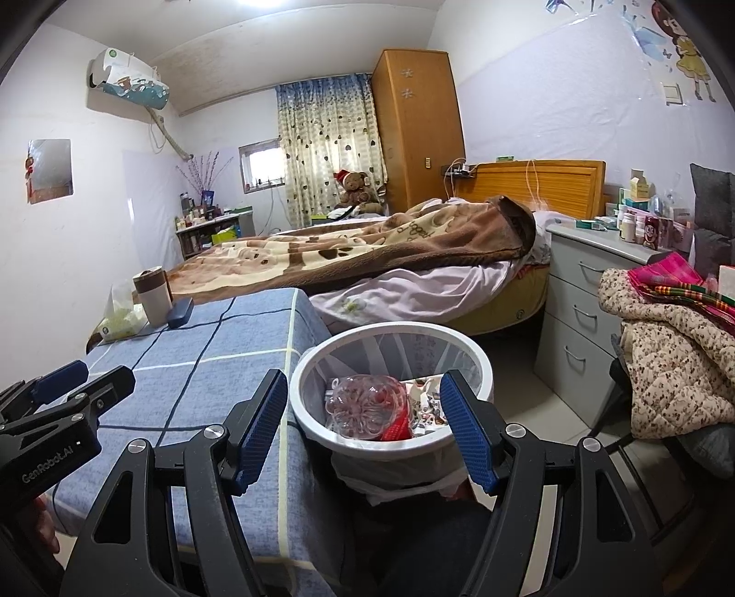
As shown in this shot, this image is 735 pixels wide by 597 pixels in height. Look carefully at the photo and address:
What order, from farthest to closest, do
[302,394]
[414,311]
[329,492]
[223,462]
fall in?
[414,311], [302,394], [329,492], [223,462]

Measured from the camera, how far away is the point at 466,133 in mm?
1859

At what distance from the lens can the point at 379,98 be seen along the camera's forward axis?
7.094 ft

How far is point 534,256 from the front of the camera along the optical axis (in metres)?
0.798

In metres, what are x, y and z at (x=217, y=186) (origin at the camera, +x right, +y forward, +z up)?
(-1.524, 2.558, 1.265)

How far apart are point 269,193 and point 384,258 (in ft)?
7.790

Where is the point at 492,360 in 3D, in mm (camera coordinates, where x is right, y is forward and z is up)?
(540, 1056, -229)

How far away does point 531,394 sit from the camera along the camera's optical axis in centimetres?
84.4

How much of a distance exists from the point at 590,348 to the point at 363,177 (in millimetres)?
2529

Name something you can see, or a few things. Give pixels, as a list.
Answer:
- crushed clear plastic bottle (364, 406)
- white trash bin (321, 425)

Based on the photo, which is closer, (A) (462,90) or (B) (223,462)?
(B) (223,462)

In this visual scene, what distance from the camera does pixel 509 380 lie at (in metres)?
0.937

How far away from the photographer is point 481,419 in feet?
0.265

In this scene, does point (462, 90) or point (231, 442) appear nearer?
point (231, 442)

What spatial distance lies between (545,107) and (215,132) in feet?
9.788

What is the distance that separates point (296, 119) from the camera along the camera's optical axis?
2368mm

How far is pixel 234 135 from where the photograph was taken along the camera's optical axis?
238.6 cm

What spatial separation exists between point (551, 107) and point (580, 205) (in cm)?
57.4
